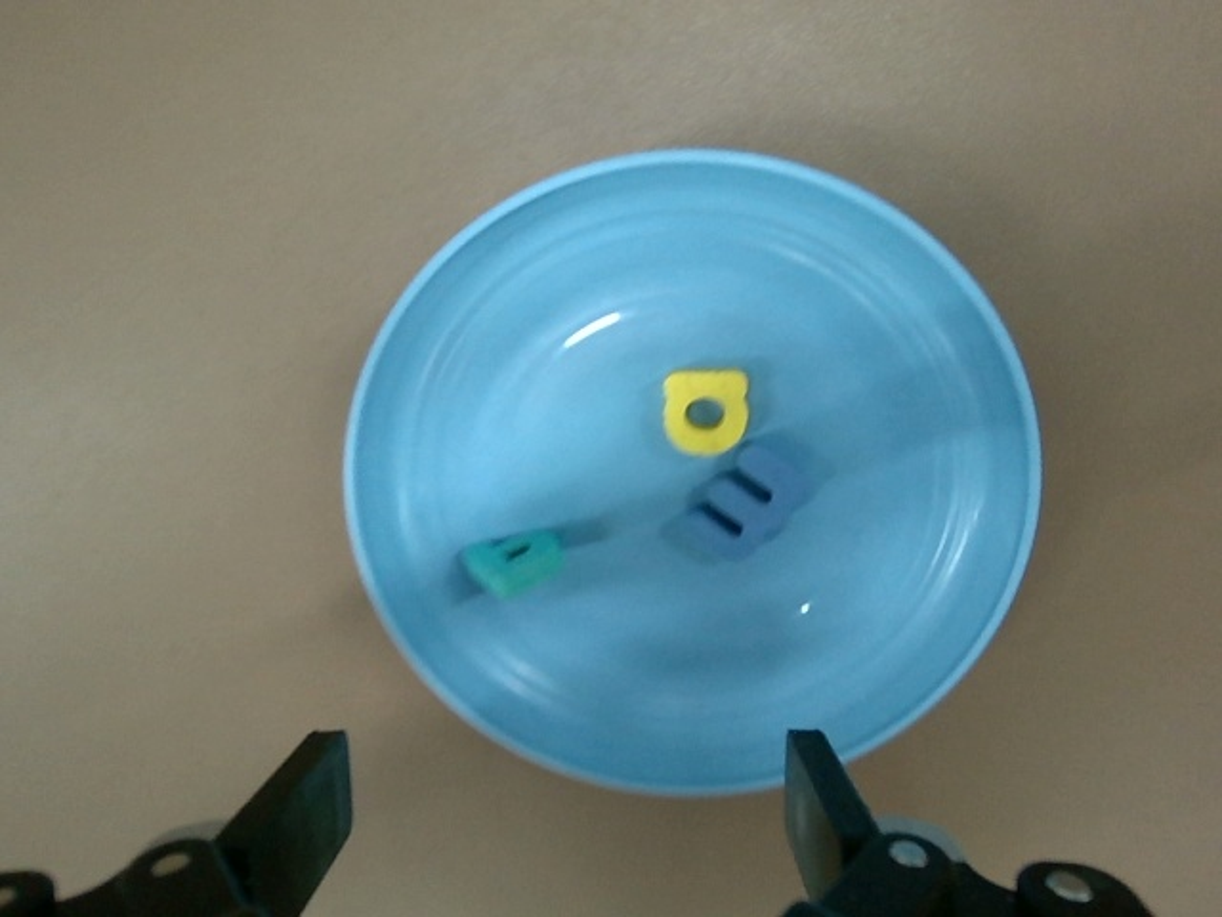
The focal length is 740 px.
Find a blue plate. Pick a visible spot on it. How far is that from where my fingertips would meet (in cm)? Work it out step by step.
Where the fingertips would meet: pixel (570, 746), depth ~ 16.4 cm
Blue plate: pixel (655, 669), depth ~ 24.9 cm
Ahead = object depth - fingertip depth = 24.9 - 16.4 = 8.5 cm
Right of the fingertips ~ 2.3 cm
Down from the fingertips ~ 0.6 cm
Distance = sqrt(ahead**2 + right**2 + down**2) = sqrt(8.5**2 + 2.3**2 + 0.6**2) = 8.8 cm
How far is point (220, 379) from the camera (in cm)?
23.2
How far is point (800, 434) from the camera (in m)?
0.220
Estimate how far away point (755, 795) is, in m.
0.271
